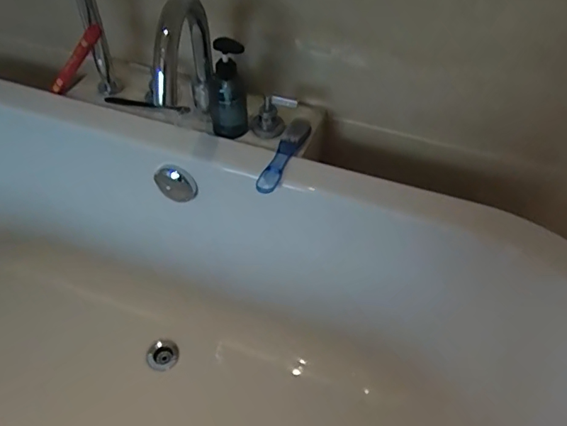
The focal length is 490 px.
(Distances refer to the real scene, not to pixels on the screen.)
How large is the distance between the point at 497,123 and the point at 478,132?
0.133 ft

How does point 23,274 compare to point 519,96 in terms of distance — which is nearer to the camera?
point 519,96

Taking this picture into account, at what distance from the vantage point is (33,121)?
0.942m

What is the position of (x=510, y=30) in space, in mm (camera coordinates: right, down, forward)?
(351, -282, 777)

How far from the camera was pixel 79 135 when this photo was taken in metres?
0.934

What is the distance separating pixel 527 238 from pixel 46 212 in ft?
3.072

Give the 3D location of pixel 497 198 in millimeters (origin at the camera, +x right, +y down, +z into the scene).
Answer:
(454, -31, 1057)

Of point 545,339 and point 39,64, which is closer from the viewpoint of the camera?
point 545,339

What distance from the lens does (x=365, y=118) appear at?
0.950 meters

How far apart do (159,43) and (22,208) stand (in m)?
0.627

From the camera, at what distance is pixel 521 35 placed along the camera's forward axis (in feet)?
2.537

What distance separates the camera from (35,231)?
1083mm

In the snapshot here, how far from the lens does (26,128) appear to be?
0.950 m

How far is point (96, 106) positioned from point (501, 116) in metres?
0.729

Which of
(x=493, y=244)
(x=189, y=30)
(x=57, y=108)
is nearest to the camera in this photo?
(x=189, y=30)

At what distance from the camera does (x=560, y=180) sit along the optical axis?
965mm

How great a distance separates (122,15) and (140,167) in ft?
0.896

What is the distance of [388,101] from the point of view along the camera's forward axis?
3.054ft

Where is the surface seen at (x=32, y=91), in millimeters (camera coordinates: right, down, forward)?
(-467, -226, 915)

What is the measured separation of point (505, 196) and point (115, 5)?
83.1 cm

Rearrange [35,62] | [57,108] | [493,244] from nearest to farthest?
[493,244]
[57,108]
[35,62]

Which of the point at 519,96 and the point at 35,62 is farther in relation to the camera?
the point at 35,62

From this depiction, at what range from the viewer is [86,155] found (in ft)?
3.197
